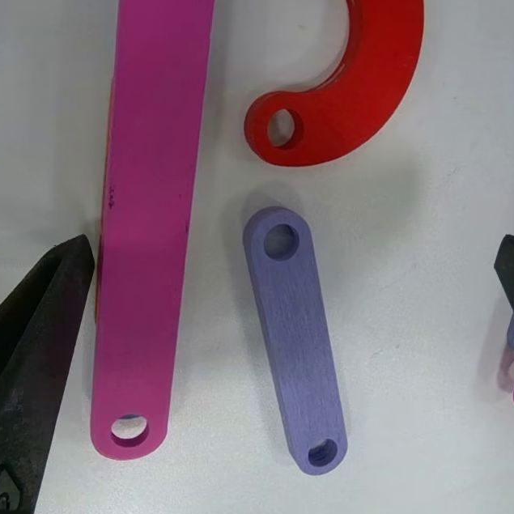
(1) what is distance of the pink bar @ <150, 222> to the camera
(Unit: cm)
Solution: 12.4 cm
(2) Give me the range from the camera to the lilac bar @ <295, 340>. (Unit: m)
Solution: 0.149 m
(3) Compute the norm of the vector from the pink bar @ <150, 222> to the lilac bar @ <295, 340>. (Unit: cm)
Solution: 5.4 cm
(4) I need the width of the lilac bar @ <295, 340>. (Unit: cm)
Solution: 1.9 cm
